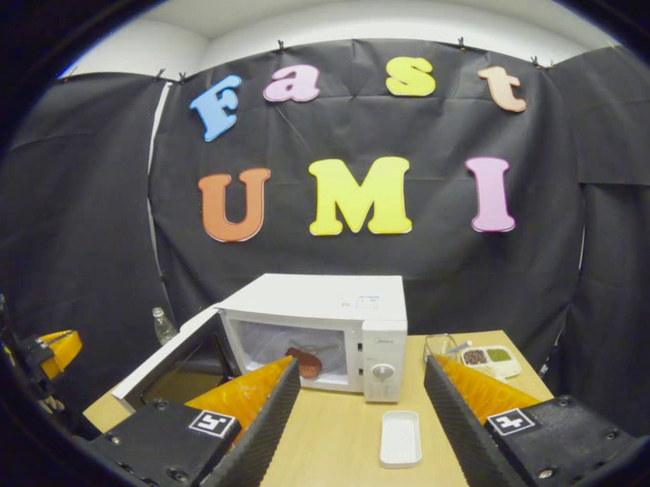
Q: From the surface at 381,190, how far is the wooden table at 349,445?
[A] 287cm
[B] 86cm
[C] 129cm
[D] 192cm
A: B
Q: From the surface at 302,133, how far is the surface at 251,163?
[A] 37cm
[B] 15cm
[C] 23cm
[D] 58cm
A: C
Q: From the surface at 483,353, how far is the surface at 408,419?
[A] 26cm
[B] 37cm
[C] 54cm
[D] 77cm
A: B
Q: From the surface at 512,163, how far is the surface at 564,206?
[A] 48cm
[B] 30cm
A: B
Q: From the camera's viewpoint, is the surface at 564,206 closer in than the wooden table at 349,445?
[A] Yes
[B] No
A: B
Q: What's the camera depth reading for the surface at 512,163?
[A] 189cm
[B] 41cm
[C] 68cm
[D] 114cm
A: C
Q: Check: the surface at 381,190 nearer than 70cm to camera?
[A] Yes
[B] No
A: B
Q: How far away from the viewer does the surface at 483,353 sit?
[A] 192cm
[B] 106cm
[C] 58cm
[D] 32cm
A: C
